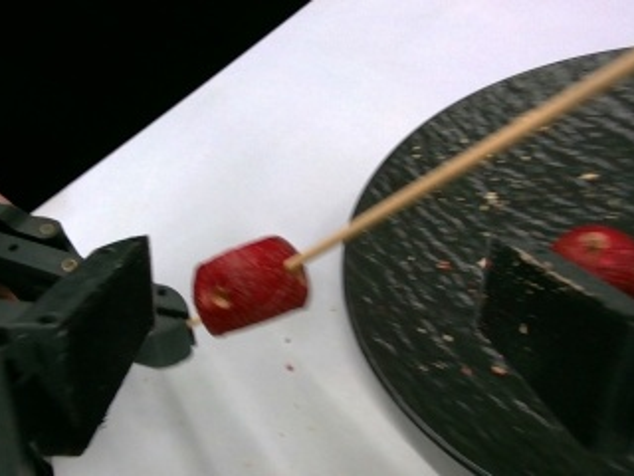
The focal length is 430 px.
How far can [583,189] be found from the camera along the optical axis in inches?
7.44

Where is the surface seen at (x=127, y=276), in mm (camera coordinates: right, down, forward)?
(-37, 8, 82)

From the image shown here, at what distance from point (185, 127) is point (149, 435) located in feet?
0.979

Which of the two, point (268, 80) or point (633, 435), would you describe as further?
point (268, 80)

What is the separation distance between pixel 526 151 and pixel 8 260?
23.1 centimetres

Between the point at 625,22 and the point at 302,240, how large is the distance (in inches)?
8.95

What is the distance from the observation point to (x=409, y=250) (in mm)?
197

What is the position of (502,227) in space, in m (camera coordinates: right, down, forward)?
(0.080, -0.005, 0.192)

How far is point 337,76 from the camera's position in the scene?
36.0cm

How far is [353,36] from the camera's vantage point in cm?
39.7

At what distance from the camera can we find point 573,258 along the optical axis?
0.473 ft

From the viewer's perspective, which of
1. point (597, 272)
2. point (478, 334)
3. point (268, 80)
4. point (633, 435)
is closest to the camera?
point (633, 435)

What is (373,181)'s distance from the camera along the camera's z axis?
0.222 m

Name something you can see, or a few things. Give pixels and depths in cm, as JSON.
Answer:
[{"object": "plate", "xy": [422, 282], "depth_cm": 18.5}, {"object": "skewered fruit", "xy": [250, 286], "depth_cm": 13.7}]

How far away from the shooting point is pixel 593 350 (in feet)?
0.227

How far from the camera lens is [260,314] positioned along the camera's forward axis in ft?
0.460

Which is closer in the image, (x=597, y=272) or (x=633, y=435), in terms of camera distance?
(x=633, y=435)

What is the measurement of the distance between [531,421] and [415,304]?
0.057 meters
